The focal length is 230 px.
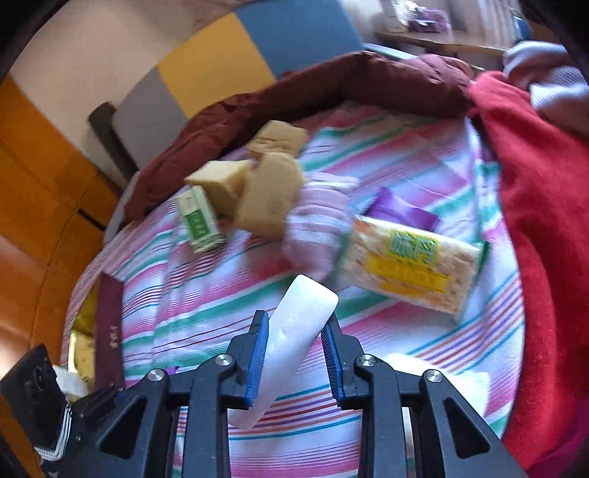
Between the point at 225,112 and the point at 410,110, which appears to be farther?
the point at 225,112

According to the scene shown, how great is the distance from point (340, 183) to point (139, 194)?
387 mm

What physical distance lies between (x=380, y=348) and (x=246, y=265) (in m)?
0.147

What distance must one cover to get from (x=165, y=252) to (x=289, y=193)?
9.77 inches

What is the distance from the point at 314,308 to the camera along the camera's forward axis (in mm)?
103

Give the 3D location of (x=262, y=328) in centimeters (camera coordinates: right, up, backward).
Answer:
(-1.5, -3.3, -10.2)

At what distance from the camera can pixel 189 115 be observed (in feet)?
2.300

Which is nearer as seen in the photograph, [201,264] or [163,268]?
[201,264]

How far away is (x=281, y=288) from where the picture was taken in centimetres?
19.8

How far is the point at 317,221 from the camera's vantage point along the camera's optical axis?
170 millimetres

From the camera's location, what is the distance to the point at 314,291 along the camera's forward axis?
106mm

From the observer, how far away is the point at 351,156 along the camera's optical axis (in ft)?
0.806

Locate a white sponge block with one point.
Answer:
(295, 331)

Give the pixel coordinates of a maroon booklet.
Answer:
(109,331)

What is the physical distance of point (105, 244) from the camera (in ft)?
2.087

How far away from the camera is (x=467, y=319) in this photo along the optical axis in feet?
0.395

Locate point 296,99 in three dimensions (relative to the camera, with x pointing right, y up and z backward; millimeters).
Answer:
(5, 249, -294)

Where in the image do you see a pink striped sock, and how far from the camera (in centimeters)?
(320, 220), 16.9 centimeters

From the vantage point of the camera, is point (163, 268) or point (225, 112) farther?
point (225, 112)

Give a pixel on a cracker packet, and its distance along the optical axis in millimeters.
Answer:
[409, 261], 131 millimeters

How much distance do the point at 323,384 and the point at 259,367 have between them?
83mm
